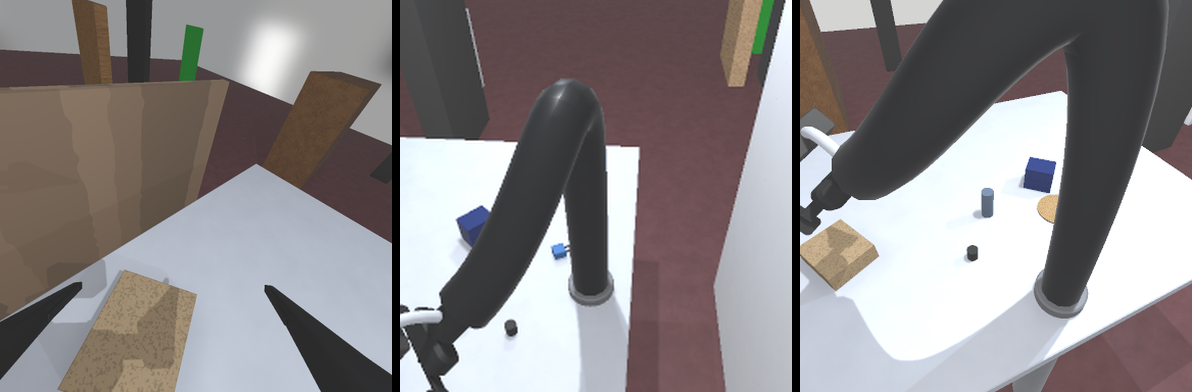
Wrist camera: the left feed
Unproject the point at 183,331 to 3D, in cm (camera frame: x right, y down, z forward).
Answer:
(-1.2, 13.6, 20.1)

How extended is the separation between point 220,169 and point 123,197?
1.239 m

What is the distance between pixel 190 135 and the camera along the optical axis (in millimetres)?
543

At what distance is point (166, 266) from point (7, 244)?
28.7 cm

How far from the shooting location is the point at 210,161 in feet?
5.596

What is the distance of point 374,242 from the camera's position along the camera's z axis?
41.7 centimetres

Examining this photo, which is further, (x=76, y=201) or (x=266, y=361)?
(x=76, y=201)

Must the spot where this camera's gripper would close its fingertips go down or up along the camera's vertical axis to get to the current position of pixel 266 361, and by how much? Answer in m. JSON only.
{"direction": "down", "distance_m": 0.139}

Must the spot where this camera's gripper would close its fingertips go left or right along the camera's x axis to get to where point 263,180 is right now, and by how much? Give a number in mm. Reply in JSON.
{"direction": "right", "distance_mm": 185}

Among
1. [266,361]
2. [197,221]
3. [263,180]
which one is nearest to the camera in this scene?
[266,361]

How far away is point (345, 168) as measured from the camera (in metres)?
2.171

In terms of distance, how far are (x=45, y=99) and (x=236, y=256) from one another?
35.5 centimetres

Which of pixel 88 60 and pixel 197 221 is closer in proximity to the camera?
pixel 197 221

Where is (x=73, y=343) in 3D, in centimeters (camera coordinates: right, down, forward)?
(-12.7, 15.2, 20.6)

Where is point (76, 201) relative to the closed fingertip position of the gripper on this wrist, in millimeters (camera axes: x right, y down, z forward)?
(-225, -40, 284)

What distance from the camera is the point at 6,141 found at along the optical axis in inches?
10.26

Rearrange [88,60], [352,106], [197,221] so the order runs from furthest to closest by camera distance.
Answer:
[88,60] → [352,106] → [197,221]

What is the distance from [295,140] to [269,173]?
3.503 feet

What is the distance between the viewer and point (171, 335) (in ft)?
0.642

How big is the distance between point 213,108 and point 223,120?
208.4 cm

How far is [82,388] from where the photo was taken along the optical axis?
0.519 feet

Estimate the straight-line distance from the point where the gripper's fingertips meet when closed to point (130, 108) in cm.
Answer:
34.8

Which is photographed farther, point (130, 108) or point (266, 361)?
point (130, 108)

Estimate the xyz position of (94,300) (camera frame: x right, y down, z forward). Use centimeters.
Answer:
(-12.1, 12.5, 23.7)

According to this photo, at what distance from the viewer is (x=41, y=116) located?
273mm

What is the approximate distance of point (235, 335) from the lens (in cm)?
24.0

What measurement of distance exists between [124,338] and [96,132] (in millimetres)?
309
